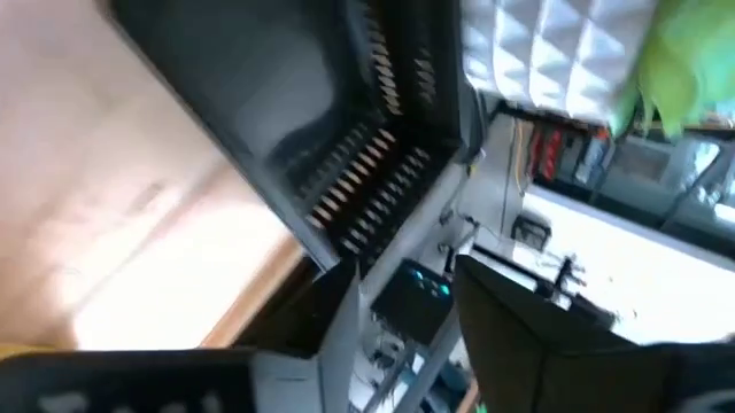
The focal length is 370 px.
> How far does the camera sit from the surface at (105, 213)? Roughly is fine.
Maybe 13 cm.
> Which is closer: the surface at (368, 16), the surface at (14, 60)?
Pretty sure it's the surface at (14, 60).
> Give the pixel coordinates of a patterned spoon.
There isn't a patterned spoon in this view.
